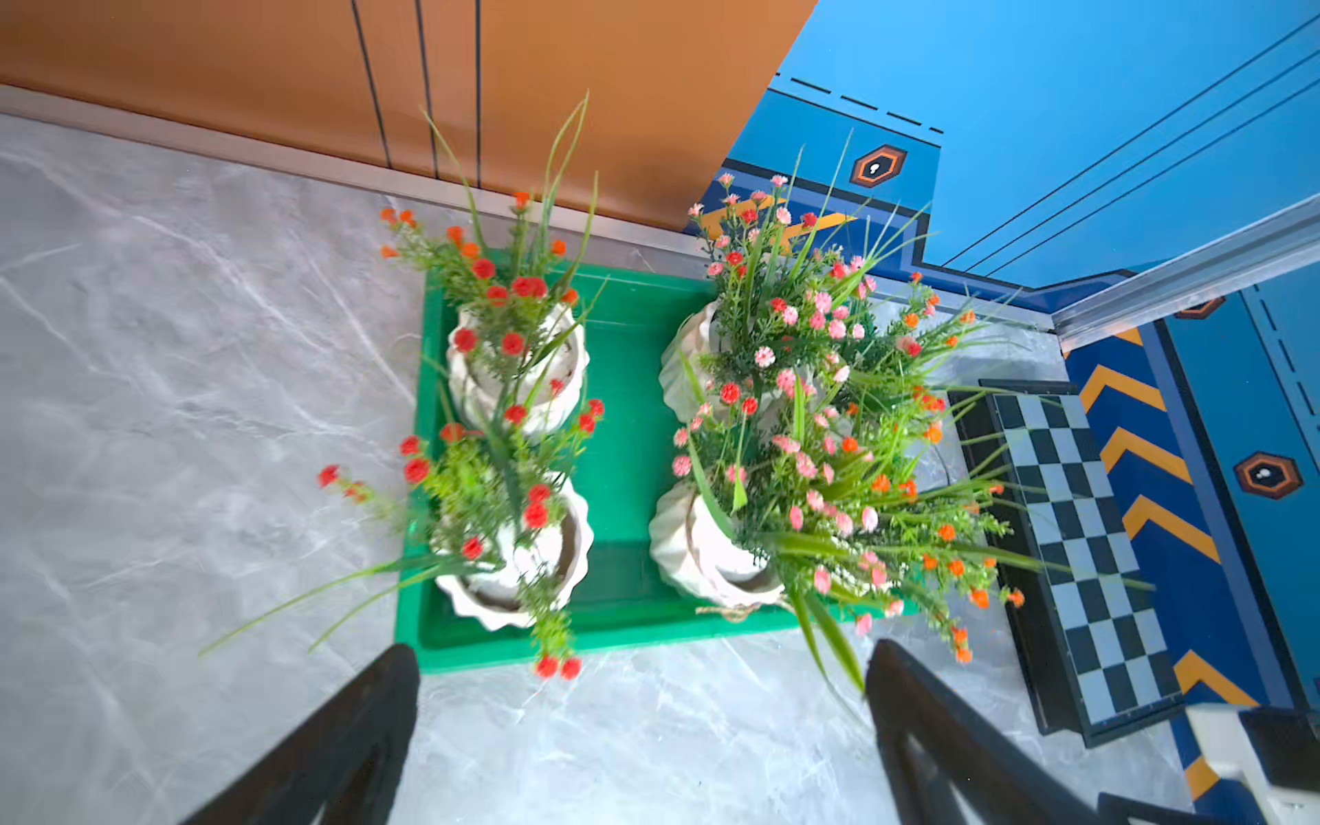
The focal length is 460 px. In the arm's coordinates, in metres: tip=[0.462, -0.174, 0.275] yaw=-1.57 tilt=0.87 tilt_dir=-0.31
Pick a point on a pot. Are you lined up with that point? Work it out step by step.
Pot: at (483, 594)
Going straight down, the gripper lands at: (554, 625)
Offset right in the image ≈ -0.029 m
Offset up in the image ≈ 0.012 m
Image right, in the arm's axes = (cos(yaw), sin(yaw)) = (cos(-1.57), sin(-1.57)) = (0.001, -1.000)
Image up, in the arm's axes = (-sin(yaw), cos(yaw)) = (1.000, 0.001)
Move = offset right × image right + offset up × image up = -0.029 × (0.001, -1.000) + 0.012 × (1.000, 0.001) = (0.012, 0.029) m
Target = tip + move = (0.462, -0.174) + (0.012, 0.029) = (0.474, -0.145) m
Distance to move = √(0.012² + 0.029²) = 0.031 m
Lined up (within 0.02 m)? 0.031 ≥ 0.02, so no
